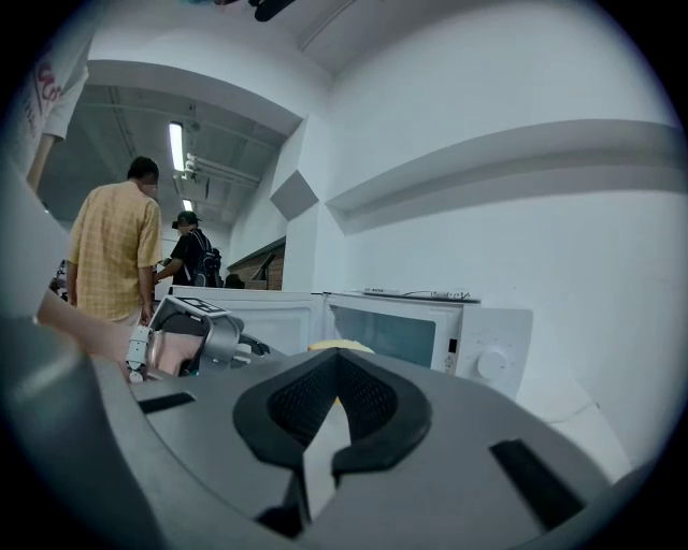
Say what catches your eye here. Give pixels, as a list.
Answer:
- food (340, 344)

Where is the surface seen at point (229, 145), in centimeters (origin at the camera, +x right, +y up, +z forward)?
(-192.6, 213.6, 197.1)

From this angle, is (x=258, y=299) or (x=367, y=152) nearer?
(x=258, y=299)

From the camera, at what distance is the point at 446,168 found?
19.49 inches

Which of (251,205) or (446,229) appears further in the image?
(251,205)

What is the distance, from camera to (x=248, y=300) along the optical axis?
314 millimetres

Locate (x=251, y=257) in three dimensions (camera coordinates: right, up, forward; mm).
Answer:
(-1503, 244, 2409)

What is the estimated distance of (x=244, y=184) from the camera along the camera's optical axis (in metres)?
2.593

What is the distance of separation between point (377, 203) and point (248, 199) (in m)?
3.391

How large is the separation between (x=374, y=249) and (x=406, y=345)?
1.490ft

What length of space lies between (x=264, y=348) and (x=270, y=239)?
1.612 m

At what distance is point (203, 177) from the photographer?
8.184ft

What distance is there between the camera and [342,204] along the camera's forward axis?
0.863 meters

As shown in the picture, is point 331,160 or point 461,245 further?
point 331,160

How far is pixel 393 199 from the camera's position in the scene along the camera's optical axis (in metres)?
0.718

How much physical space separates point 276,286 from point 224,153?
2.761m

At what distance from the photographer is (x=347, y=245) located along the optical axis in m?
0.911

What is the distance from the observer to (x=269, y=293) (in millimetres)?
344
